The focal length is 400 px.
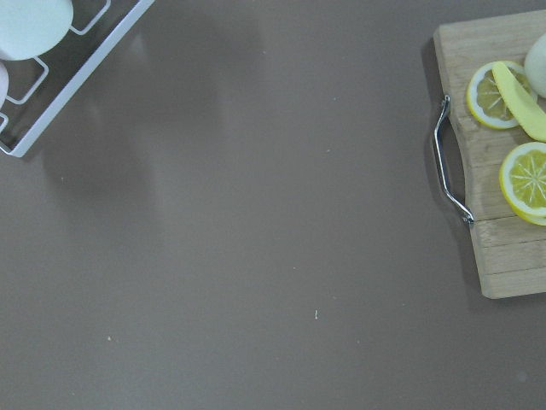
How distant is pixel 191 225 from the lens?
0.360 metres

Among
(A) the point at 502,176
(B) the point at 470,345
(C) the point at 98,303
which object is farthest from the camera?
(C) the point at 98,303

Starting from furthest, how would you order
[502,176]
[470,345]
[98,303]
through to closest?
[98,303], [470,345], [502,176]

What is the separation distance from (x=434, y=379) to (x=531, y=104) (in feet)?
0.795

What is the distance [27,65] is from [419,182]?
14.89 inches

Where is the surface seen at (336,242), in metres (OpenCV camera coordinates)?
(0.056, 0.031, 0.350)

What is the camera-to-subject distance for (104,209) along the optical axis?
1.202ft

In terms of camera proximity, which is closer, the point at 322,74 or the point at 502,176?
the point at 502,176

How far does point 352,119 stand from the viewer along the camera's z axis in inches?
14.17

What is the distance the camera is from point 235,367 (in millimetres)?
346

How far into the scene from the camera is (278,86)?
36.7cm

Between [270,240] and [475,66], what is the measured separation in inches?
9.15

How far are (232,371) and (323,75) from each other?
27.7 centimetres

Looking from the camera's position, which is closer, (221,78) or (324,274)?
(324,274)

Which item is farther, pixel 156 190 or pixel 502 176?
pixel 156 190

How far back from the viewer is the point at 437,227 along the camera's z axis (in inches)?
13.63

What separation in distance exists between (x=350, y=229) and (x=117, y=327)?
0.226m

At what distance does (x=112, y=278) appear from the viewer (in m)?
0.360

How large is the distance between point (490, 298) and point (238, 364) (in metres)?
0.224

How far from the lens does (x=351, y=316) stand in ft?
1.127

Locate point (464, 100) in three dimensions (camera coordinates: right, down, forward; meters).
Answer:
(0.163, -0.091, 0.338)

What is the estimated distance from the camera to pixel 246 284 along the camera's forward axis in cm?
35.2

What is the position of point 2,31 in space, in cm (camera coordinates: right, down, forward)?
(-18.6, -12.1, 27.0)
